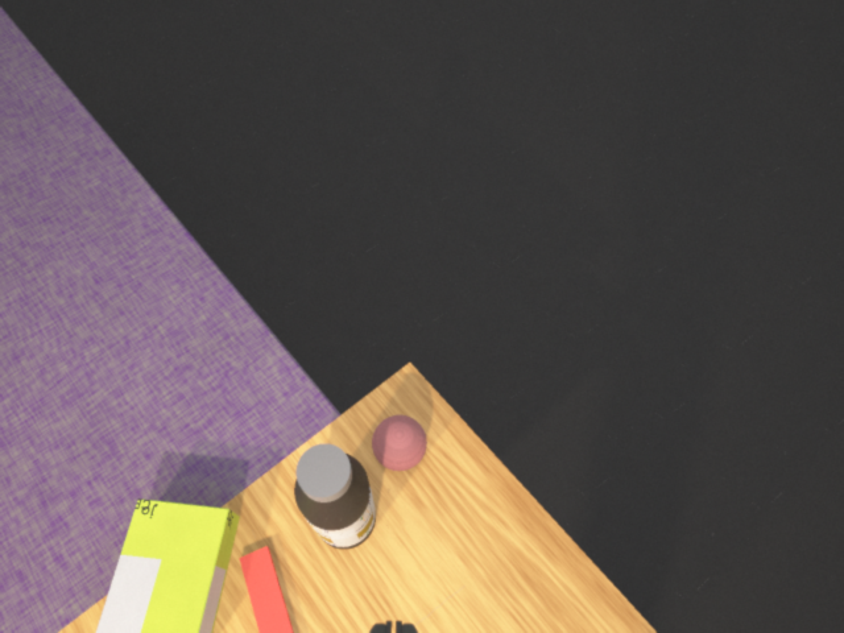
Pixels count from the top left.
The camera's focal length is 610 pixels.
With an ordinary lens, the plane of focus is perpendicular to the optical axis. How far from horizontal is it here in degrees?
28

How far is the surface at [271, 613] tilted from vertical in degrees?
90

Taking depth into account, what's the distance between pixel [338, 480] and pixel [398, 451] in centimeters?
12.0

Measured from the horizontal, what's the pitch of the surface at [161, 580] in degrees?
0

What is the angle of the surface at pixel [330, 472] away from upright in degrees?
90

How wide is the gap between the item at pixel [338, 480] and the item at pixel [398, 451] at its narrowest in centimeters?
2.2

